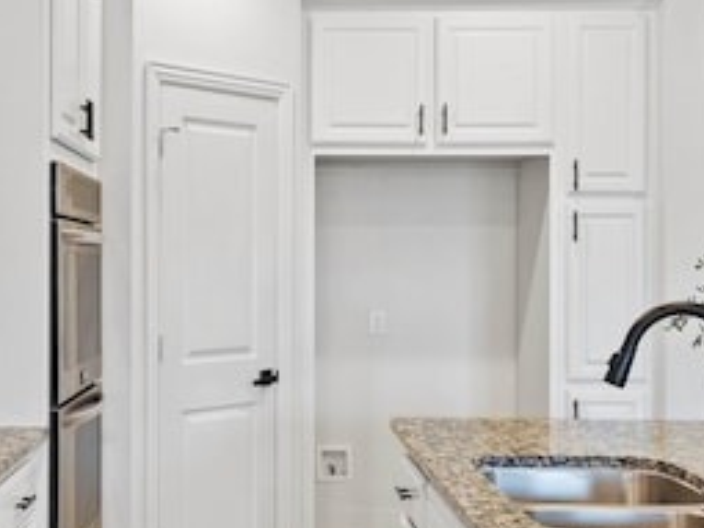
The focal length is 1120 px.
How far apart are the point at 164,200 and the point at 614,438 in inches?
70.2

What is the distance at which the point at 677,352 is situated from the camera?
464 cm

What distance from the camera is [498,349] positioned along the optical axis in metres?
5.16

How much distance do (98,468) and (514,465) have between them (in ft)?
5.16

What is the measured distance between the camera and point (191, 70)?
4.01 metres

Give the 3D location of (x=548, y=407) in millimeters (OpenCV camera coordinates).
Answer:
(796, 593, 4693)

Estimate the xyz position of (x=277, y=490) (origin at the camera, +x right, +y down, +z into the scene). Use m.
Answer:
(-0.29, 0.89, 4.34)

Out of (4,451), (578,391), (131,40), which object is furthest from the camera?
(578,391)

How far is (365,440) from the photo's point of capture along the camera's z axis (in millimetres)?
5116

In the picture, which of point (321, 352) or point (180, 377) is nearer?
point (180, 377)

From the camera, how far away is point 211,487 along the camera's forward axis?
4059mm

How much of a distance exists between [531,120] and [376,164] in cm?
75

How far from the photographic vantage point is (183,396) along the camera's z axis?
3941mm

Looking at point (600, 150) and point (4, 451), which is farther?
point (600, 150)

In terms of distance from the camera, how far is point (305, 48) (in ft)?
15.2

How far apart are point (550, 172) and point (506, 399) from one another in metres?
1.09

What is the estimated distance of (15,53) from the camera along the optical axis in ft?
9.64

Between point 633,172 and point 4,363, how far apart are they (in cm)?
280

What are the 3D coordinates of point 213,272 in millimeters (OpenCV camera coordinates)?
(-508, 31, 4086)

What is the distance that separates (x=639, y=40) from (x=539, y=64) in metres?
0.42

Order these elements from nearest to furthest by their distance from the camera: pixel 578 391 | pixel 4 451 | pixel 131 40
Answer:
pixel 4 451
pixel 131 40
pixel 578 391

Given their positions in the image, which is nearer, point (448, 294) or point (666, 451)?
point (666, 451)

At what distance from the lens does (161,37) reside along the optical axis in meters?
3.93
